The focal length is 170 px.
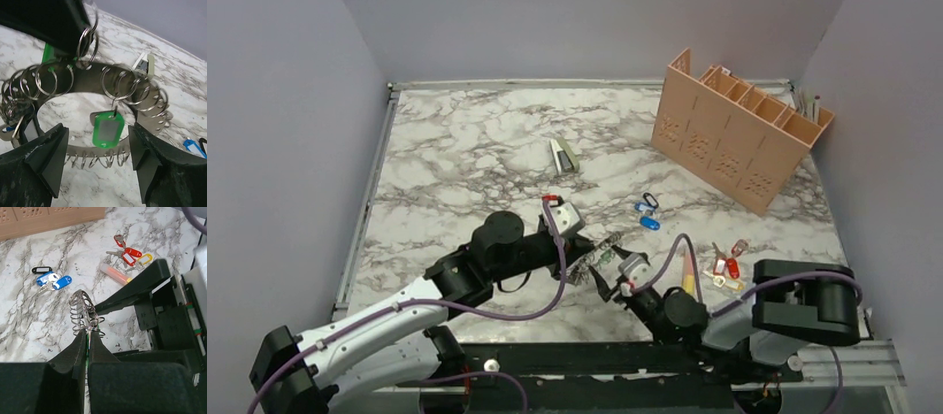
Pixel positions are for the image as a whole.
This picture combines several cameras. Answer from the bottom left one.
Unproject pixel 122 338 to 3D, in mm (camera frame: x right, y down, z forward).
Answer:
(40, 59, 353)

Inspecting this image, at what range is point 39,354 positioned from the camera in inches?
12.66

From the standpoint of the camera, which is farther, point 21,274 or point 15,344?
point 21,274

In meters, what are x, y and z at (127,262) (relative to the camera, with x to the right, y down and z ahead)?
(0.061, -0.126, 0.446)

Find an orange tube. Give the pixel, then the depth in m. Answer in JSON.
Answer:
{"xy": [115, 273], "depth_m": 0.410}

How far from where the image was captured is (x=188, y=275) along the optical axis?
16.3cm

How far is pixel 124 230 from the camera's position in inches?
19.83

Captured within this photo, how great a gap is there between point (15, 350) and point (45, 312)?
96mm

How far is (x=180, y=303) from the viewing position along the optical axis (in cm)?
16.7

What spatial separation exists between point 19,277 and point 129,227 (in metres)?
0.350

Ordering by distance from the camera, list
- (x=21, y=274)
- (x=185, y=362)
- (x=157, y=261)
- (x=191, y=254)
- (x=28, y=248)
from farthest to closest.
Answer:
(x=191, y=254)
(x=28, y=248)
(x=21, y=274)
(x=157, y=261)
(x=185, y=362)

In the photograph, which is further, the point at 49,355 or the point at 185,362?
the point at 49,355

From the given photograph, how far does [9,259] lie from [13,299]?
0.120 metres

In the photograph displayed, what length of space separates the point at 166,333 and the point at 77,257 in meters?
0.334

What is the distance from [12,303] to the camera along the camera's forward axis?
0.364 meters

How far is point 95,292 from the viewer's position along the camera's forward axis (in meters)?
0.397

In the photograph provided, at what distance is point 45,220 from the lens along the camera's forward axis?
444 mm

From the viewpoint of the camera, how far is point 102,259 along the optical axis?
0.444m
